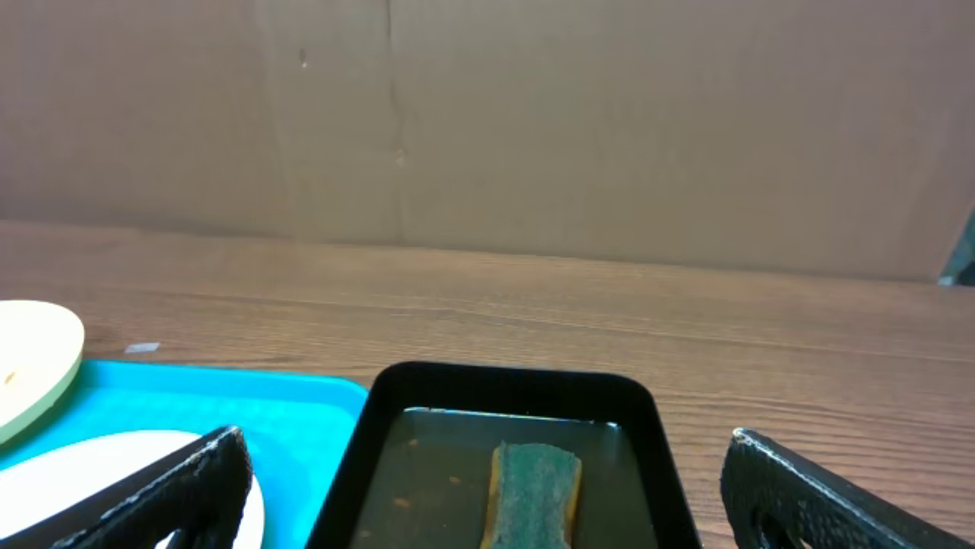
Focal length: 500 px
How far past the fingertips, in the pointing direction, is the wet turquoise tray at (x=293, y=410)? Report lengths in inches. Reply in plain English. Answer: Along the gripper's pointing direction, the wet turquoise tray at (x=293, y=410) lies ahead of the fingertips by 8.4 inches.
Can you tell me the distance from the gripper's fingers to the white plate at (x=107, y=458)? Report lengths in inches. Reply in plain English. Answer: The white plate at (x=107, y=458) sits 12.3 inches from the gripper's fingertips.
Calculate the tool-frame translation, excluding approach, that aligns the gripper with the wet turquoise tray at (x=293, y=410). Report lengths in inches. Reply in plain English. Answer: The alignment correction needed for the wet turquoise tray at (x=293, y=410) in gripper coordinates is 5.5 inches to the left and 6.7 inches down.
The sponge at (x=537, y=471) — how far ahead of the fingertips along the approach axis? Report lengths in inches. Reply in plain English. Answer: Depth-wise, along the approach, the sponge at (x=537, y=471) lies in front of the fingers by 5.3 inches.
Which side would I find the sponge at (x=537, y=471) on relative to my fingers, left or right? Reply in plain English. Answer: Relative to my fingers, the sponge at (x=537, y=471) is on my right.
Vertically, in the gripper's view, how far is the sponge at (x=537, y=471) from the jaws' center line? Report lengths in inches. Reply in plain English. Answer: The TCP, moving up or down in the tool frame to center on the sponge at (x=537, y=471), needs to go 5.8 inches down.
